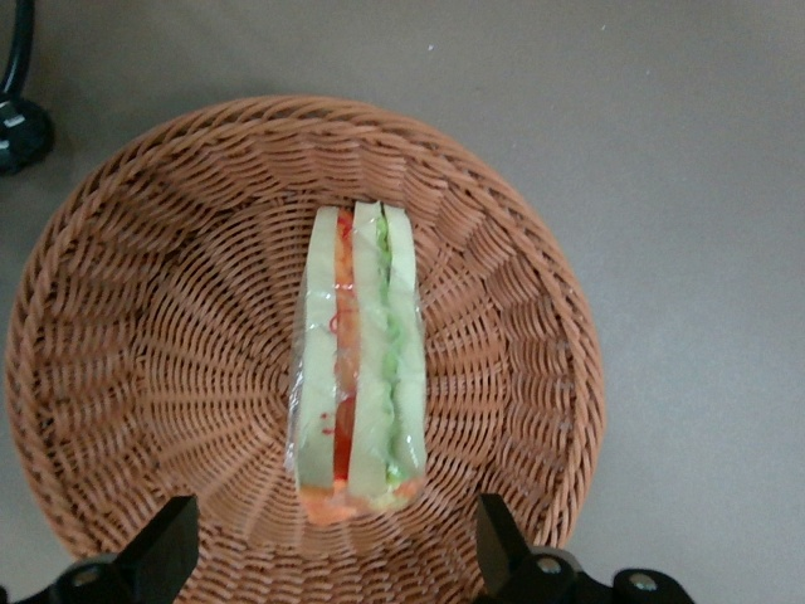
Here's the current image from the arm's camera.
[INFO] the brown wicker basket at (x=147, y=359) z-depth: 0.27 m
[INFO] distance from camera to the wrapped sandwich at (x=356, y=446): 0.21 m
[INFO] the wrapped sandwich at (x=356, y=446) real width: 0.06 m
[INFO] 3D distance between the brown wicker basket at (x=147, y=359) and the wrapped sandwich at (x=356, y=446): 0.14 m
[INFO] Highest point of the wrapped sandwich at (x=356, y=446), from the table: 0.08 m
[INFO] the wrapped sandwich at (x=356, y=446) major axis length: 0.15 m
